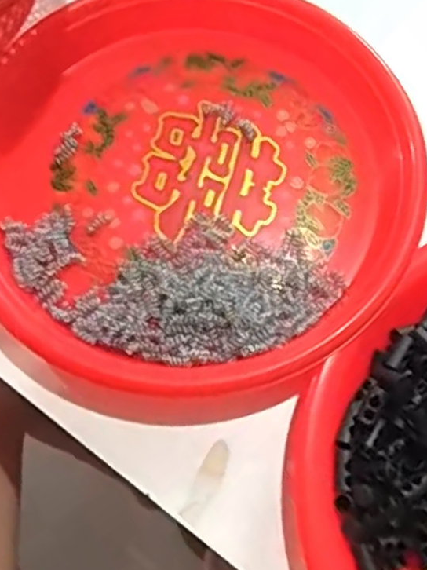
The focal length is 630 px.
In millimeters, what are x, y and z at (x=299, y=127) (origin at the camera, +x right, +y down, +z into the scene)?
(52, -95, 376)

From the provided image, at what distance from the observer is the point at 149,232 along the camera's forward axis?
0.350 meters

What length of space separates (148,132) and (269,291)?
0.124 meters

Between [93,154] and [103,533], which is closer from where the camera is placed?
[93,154]

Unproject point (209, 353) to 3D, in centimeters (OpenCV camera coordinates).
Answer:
(-0.2, 3.4, 32.0)

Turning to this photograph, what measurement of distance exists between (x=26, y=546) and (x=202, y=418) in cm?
50.4

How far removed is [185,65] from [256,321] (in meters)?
0.177

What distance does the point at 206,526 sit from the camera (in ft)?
1.008

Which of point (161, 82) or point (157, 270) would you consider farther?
point (161, 82)

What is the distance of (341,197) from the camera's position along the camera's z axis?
1.180 feet

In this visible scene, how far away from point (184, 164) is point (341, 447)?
179 millimetres

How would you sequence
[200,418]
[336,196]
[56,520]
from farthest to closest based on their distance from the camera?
[56,520] → [336,196] → [200,418]

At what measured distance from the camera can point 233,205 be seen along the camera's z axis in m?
0.357

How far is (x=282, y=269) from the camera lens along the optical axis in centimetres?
34.1

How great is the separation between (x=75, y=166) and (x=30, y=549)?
1.727ft

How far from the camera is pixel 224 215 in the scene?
354mm

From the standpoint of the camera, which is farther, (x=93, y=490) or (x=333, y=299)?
(x=93, y=490)

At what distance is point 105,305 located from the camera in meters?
0.330

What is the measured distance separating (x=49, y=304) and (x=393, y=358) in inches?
7.02

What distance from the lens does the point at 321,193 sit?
35.9 cm

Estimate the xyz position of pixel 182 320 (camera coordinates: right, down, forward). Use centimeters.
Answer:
(-1.6, 1.8, 32.5)

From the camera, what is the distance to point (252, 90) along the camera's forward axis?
1.274 ft

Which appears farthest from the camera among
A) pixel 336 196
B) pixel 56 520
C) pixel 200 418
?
pixel 56 520
